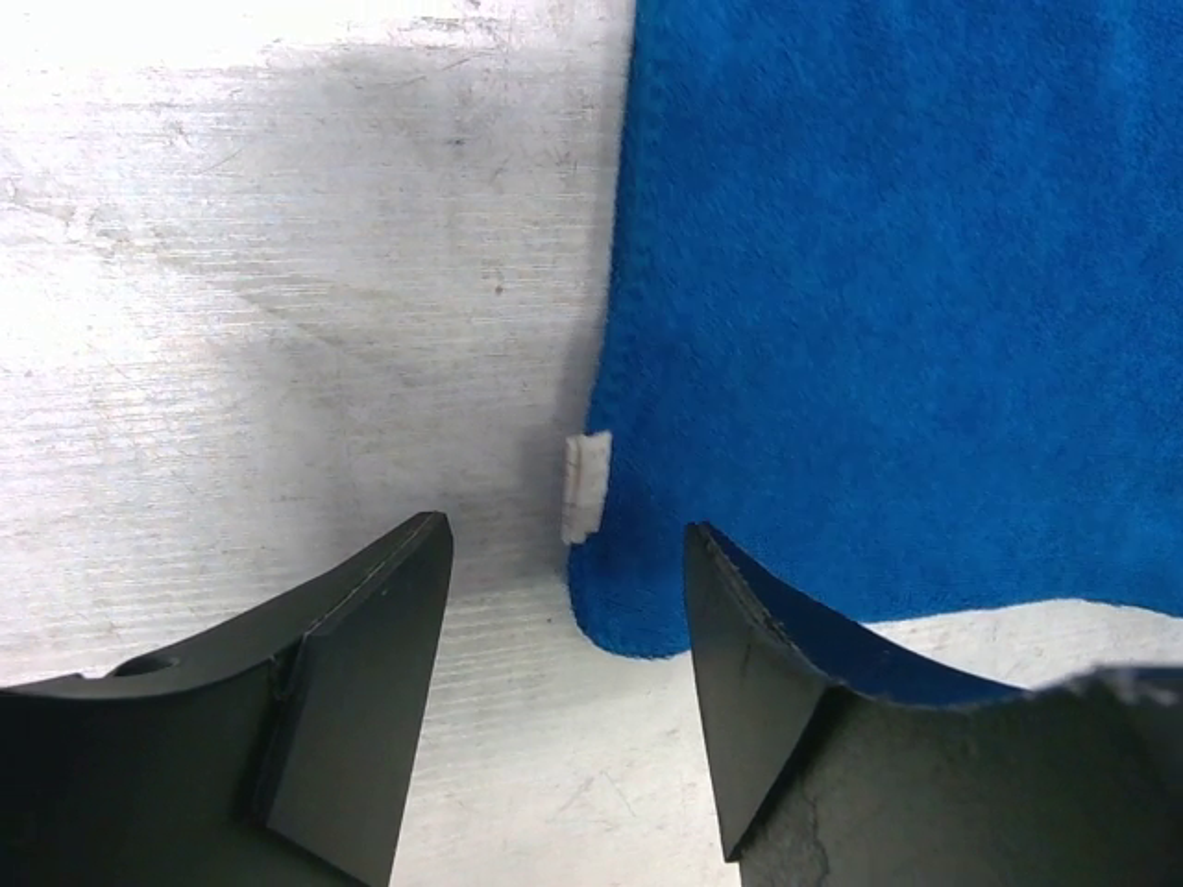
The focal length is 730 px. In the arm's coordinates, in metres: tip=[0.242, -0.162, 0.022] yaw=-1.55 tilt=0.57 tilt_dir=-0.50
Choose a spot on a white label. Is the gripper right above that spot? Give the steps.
White label: at (588, 451)
Going straight down, the gripper lands at: (550, 512)
Offset right in the image ~ 0.008 m
Offset up in the image ~ 0.013 m
Image right, in the arm's axes = (cos(yaw), sin(yaw)) = (cos(-1.55), sin(-1.55)) = (0.021, -1.000)
Image up, in the arm's axes = (-sin(yaw), cos(yaw)) = (1.000, 0.021)
Move = offset right * image right + offset up * image up = 0.008 * (0.021, -1.000) + 0.013 * (1.000, 0.021) = (0.013, -0.008) m
Goal = tip + move = (0.242, -0.162) + (0.013, -0.008) = (0.255, -0.170) m
Length of the move = sqrt(0.013**2 + (-0.008)**2) = 0.015 m
Lined up (within 0.02 m)? 0.015 < 0.02, so yes
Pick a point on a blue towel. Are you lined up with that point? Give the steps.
Blue towel: at (893, 359)
Going straight down, the gripper lands at: (550, 512)
Offset right in the image ~ 0.080 m
Offset up in the image ~ 0.028 m
Image right, in the arm's axes = (cos(yaw), sin(yaw)) = (cos(-1.55), sin(-1.55)) = (0.021, -1.000)
Image up, in the arm's axes = (-sin(yaw), cos(yaw)) = (1.000, 0.021)
Move = offset right * image right + offset up * image up = 0.080 * (0.021, -1.000) + 0.028 * (1.000, 0.021) = (0.030, -0.079) m
Goal = tip + move = (0.242, -0.162) + (0.030, -0.079) = (0.272, -0.241) m
Length of the move = sqrt(0.030**2 + (-0.079)**2) = 0.085 m
Lined up (within 0.02 m)? 0.085 >= 0.02, so no
